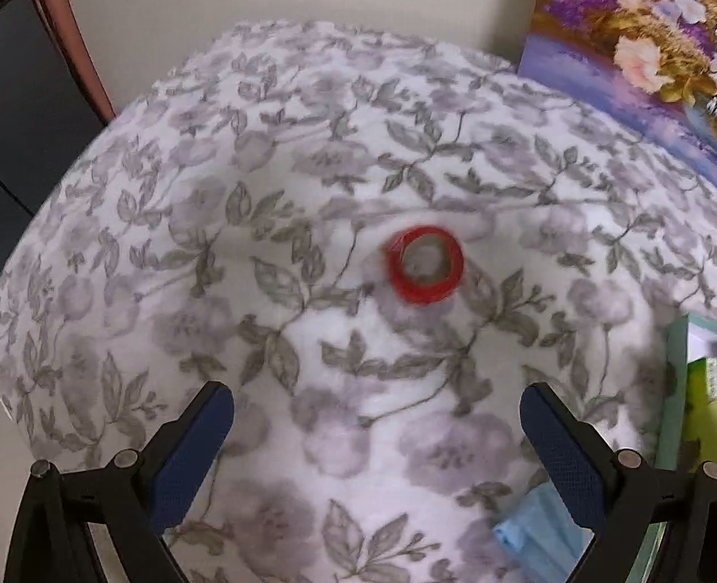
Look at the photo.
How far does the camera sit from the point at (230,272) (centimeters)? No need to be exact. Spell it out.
Twenty-six centimetres
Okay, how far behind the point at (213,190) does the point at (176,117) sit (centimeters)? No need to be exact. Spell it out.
Six centimetres
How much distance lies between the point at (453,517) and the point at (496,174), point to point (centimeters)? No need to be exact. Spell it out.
Twenty-eight centimetres
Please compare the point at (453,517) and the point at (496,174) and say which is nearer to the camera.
The point at (453,517)
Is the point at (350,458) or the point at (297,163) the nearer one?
The point at (350,458)
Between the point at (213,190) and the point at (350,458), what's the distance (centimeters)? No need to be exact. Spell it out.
Twenty-six centimetres
